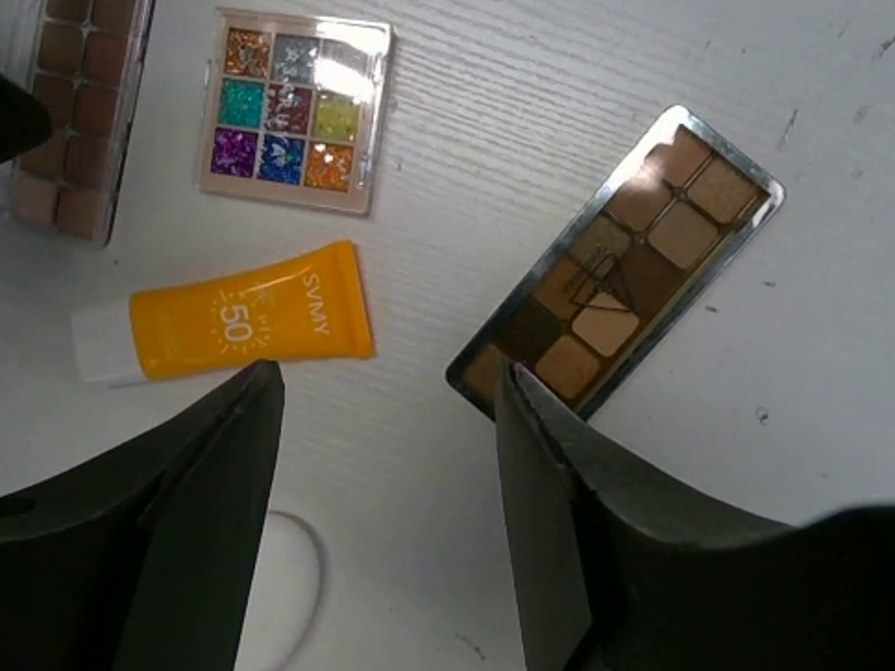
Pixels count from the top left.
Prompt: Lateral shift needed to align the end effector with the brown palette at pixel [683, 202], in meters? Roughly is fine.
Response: 0.10 meters right, approximately.

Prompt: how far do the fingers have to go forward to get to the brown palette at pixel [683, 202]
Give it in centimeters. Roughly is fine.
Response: I'd say 11 centimeters.

